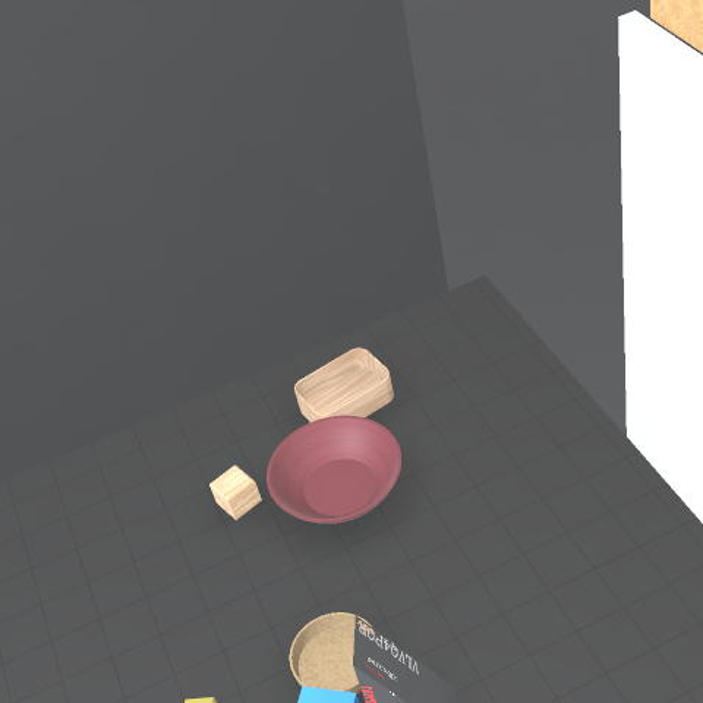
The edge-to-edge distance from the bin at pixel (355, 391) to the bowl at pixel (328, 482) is 0.7 cm.
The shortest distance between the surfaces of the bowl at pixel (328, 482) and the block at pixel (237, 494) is 1.3 cm.
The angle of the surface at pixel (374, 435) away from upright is 33°.
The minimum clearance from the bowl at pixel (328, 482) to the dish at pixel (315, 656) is 8.6 cm.
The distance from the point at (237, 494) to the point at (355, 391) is 17.5 cm.
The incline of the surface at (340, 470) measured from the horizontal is 0°.
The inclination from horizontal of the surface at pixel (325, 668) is 0°.
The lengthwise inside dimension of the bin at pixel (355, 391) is 8.2 cm.
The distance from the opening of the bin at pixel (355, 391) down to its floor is 2.8 cm.
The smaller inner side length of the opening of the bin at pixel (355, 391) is 5.7 cm.
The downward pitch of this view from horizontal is 43°.
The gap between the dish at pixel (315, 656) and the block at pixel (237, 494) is 15.1 cm.
